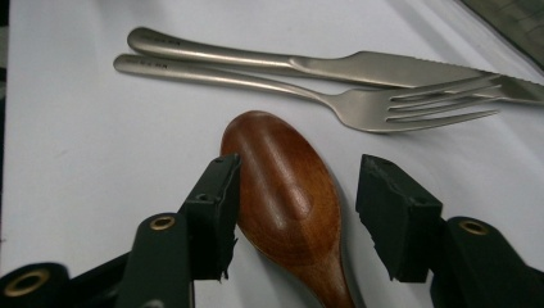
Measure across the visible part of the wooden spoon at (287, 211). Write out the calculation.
Real size: about 6.6 cm
Opposite edges: (265, 113), (305, 284)
Size in pixels = sqrt((305 - 265)^2 + (284 - 113)^2) = 176 px
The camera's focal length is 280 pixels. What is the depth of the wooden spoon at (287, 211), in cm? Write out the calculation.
Depth = focal length * real size / size in pixels = 280 * 6.6 / 176 = 10.5 cm
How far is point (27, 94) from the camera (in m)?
0.169
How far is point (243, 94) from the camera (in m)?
0.147
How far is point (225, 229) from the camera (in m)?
0.072
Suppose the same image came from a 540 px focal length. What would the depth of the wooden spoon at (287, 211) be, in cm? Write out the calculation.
Depth = focal length * real size / size in pixels = 540 * 6.6 / 176 = 20.2 cm
